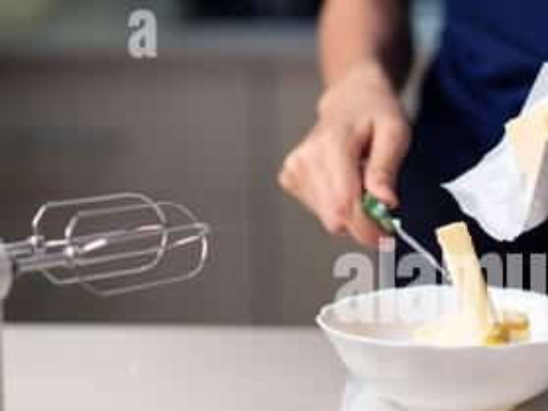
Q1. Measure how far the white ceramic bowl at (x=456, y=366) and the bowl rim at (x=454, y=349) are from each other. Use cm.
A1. approximately 1.3 centimeters

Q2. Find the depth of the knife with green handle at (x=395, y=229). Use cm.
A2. approximately 153.8 centimeters

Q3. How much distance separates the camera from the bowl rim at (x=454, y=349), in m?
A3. approximately 1.308 meters

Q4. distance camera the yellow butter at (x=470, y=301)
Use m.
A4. approximately 1.371 meters

